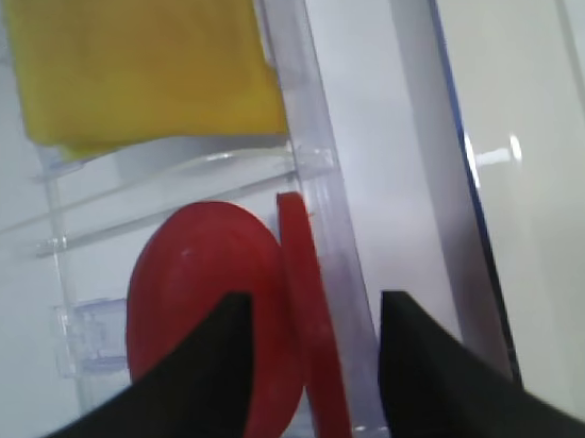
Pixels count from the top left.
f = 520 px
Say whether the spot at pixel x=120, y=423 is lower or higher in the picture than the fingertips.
The spot at pixel x=120, y=423 is lower in the picture.
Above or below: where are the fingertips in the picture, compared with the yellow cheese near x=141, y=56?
In the picture, the fingertips are below the yellow cheese near x=141, y=56.
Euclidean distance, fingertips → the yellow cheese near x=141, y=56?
106 millimetres, roughly.
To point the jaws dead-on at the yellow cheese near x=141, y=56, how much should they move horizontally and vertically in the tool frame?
Move 55 millimetres to the left and 54 millimetres up.
